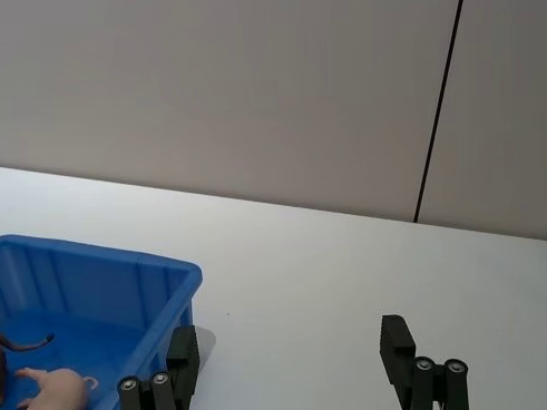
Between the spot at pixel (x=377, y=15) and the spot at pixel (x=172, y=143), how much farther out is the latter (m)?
0.127
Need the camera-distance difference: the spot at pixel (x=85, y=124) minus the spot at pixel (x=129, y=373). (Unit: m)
0.355
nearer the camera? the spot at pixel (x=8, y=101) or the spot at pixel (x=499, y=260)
spot at pixel (x=499, y=260)
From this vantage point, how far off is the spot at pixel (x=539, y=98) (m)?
0.446
